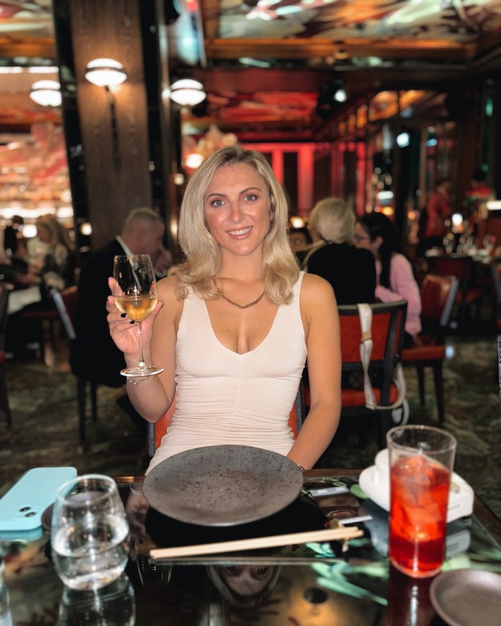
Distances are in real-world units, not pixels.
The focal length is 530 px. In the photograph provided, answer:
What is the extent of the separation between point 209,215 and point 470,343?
187 inches

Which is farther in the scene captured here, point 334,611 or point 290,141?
point 290,141

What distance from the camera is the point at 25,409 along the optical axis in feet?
13.6

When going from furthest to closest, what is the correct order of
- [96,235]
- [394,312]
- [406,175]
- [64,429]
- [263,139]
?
[263,139] → [406,175] → [96,235] → [64,429] → [394,312]

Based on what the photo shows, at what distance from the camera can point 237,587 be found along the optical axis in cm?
78

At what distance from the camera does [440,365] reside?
3.55 meters

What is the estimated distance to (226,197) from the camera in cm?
168

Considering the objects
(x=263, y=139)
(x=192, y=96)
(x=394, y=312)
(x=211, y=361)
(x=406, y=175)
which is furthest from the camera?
(x=263, y=139)

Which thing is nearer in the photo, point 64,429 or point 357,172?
point 64,429

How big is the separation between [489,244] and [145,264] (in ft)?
22.4

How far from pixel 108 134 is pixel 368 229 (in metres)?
2.56

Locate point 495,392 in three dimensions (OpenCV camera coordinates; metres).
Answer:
(1.99, 0.65, 4.27)

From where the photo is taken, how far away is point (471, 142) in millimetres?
9969

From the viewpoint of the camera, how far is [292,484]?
37.3 inches

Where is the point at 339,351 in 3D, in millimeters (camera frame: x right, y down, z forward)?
(290, 124, 1711)

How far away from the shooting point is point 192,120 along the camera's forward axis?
1385 cm

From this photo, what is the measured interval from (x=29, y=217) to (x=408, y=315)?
11583mm

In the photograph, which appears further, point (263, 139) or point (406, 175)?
point (263, 139)

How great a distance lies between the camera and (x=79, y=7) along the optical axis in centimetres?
444

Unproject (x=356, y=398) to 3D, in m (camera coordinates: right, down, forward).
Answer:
(0.56, 0.45, 2.77)

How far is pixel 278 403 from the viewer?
1.63 metres

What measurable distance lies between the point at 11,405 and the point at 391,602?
412 cm

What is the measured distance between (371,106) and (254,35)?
12.6 ft
